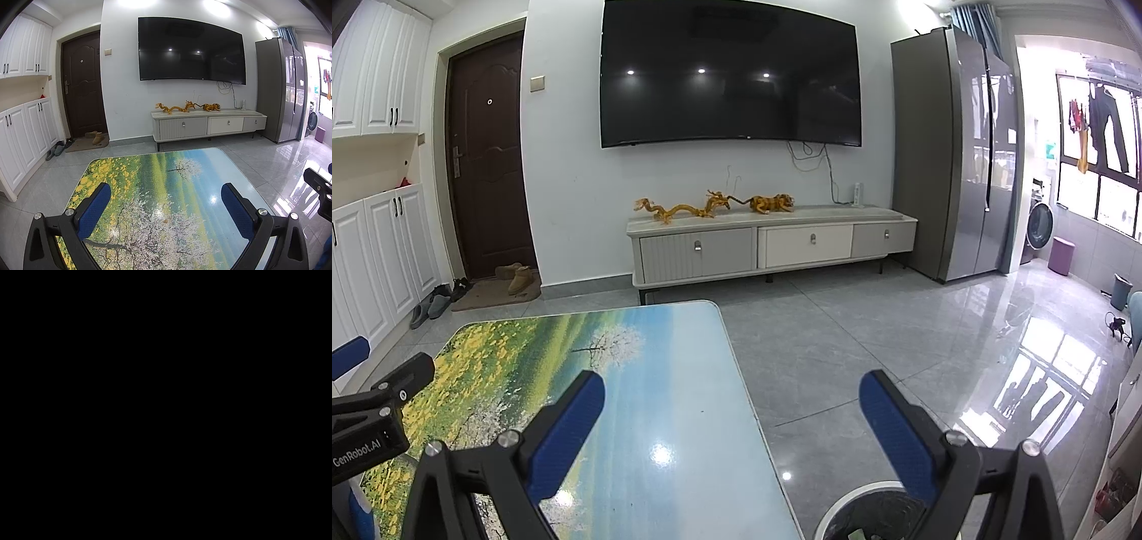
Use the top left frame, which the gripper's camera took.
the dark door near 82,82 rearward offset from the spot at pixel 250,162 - 0.62 m
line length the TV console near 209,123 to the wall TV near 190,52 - 0.92 m
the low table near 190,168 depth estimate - 0.44 m
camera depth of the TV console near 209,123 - 1.54 m
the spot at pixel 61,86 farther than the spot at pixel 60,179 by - 0.68 m
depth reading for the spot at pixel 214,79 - 1.58 m
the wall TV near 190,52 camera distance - 1.39 m
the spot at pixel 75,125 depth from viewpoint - 2.04 m
